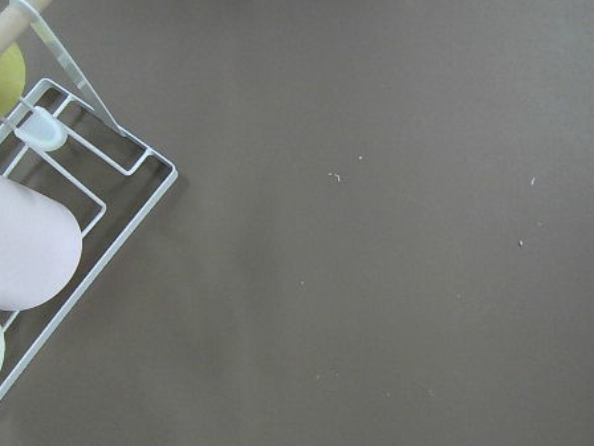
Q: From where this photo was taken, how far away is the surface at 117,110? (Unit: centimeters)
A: 51.5 centimeters
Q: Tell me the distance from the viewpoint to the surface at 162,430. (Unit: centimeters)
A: 45.2 centimeters
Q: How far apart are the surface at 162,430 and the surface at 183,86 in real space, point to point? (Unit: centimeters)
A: 27.3 centimeters
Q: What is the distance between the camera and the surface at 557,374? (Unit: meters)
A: 0.467 meters
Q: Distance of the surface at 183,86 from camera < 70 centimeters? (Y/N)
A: Y
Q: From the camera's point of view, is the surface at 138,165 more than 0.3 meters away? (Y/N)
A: Y
